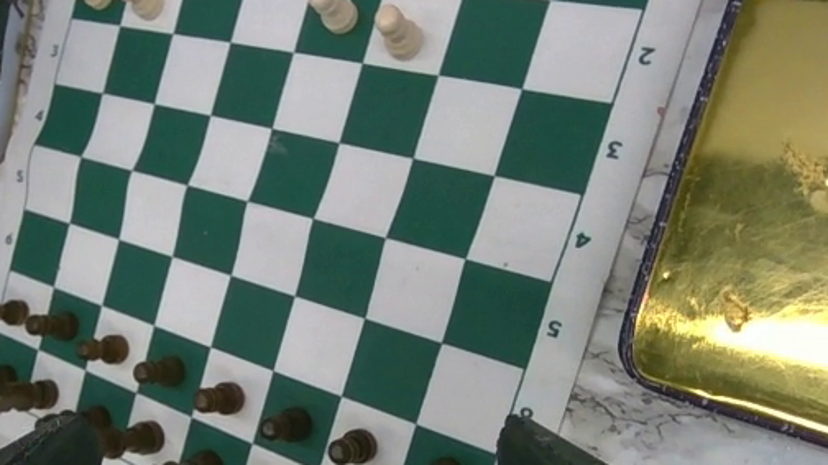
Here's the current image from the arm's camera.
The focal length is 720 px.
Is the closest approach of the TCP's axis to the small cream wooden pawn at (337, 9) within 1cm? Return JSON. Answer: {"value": false}
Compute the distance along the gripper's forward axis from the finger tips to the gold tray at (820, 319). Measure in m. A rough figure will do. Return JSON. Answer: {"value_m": 0.08}
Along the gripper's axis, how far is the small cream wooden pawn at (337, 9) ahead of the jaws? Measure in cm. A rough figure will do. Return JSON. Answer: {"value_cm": 23}
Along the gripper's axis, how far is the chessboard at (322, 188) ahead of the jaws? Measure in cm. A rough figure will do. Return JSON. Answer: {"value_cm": 19}
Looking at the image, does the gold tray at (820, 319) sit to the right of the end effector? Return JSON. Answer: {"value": true}
